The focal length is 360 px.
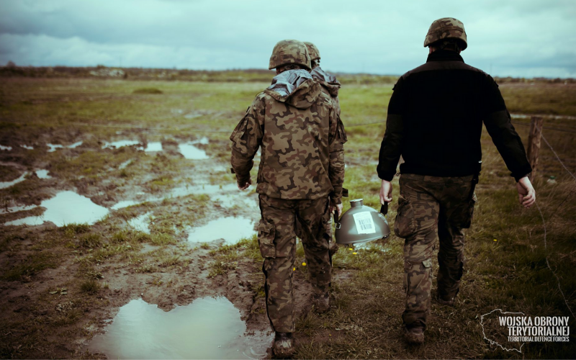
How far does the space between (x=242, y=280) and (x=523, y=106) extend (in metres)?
23.7

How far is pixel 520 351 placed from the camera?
9.50ft

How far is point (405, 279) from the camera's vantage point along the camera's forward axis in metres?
2.92

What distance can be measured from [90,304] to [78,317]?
0.72 feet

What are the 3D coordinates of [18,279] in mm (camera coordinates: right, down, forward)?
(-3079, 1139, 4082)

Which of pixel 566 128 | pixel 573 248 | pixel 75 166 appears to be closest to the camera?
pixel 573 248

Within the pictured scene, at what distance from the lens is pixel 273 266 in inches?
115

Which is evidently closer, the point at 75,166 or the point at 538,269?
the point at 538,269

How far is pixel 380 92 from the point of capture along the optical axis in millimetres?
33531

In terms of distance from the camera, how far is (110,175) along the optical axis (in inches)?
324

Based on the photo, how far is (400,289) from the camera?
12.7 feet

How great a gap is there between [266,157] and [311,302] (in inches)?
67.3

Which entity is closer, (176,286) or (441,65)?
(441,65)

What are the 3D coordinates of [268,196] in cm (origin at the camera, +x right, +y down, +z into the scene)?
(-16, 13, 290)

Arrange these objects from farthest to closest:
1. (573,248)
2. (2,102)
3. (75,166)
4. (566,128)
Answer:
(2,102) > (566,128) > (75,166) > (573,248)

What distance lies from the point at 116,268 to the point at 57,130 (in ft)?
37.6

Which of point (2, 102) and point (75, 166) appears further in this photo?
point (2, 102)

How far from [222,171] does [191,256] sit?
4.44 metres

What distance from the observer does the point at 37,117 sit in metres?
16.3

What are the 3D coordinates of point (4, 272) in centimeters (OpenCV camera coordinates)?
(-333, 109, 420)

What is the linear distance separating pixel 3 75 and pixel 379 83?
180ft

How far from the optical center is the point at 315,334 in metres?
3.21

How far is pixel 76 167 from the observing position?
29.1ft
